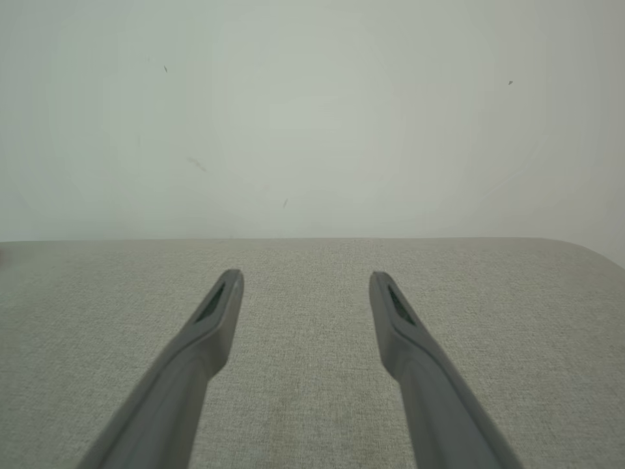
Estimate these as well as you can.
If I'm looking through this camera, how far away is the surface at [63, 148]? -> 60.9 cm
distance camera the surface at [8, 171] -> 64.1 cm
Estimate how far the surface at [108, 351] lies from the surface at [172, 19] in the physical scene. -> 50.5 cm
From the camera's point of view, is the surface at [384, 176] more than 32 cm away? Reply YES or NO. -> YES
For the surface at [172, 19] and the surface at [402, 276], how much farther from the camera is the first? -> 15.4 cm
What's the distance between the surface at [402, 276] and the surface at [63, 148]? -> 67.8 cm
